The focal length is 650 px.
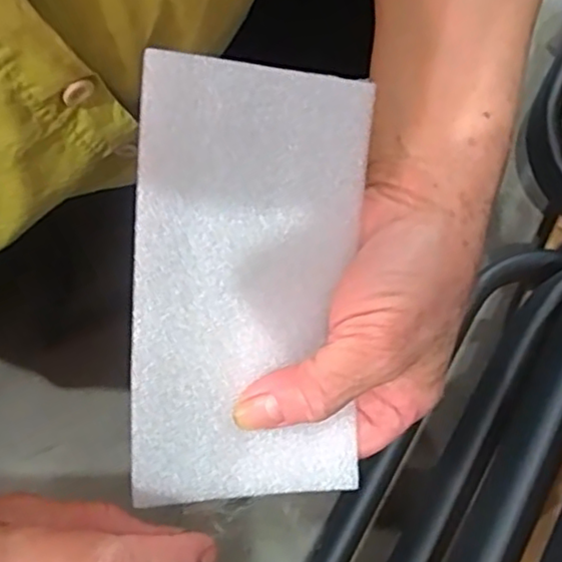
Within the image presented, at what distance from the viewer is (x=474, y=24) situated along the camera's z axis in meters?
0.232

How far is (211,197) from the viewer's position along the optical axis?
0.206 metres

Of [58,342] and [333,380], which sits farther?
[58,342]

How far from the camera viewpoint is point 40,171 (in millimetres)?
258

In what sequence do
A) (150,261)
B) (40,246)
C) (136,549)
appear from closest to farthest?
(136,549) → (150,261) → (40,246)

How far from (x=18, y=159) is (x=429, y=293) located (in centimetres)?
15.7

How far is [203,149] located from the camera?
20.2 cm

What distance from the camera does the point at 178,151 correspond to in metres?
0.198

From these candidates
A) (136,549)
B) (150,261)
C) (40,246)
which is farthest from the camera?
(40,246)

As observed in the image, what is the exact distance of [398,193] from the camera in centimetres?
23.1

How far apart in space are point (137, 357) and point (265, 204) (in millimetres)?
64

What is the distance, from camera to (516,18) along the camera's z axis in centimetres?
23.6

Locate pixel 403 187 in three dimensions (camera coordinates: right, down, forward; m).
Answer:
(0.043, -0.033, 0.230)

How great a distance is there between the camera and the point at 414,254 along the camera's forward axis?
0.214 metres

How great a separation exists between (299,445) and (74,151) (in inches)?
5.76

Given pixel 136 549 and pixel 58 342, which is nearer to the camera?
pixel 136 549

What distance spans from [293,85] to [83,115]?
9.3cm

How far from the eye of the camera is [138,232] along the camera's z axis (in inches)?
7.85

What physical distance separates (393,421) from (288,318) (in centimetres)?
5.4

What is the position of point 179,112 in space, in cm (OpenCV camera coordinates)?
(-3.0, -5.0, 19.6)

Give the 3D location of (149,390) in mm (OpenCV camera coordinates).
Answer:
(-42, 35, 208)

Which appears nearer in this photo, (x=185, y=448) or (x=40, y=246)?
(x=185, y=448)

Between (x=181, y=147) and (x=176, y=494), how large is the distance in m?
0.112
